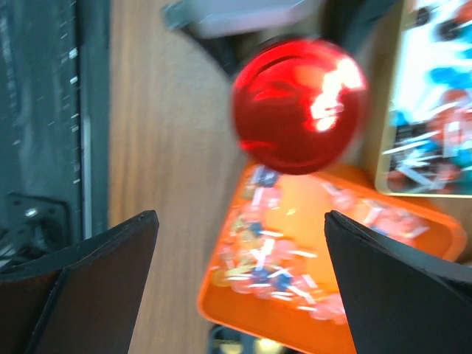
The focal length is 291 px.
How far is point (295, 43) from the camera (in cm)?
12.1
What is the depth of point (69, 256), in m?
0.09
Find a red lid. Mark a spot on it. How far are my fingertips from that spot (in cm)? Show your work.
Where the fingertips would meet: at (239, 216), depth ≈ 14.9 cm
Red lid: at (298, 103), depth ≈ 12.8 cm
Forward = object depth - fingertip depth = 12.8 - 14.9 = -2.1 cm
Right of the fingertips ≈ 2.7 cm
Down from the fingertips ≈ -5.2 cm
Straight-line distance = sqrt(forward^2 + right^2 + down^2) = sqrt((-2.1)^2 + 2.7^2 + (-5.2)^2) = 6.2 cm
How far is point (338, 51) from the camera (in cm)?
12.2
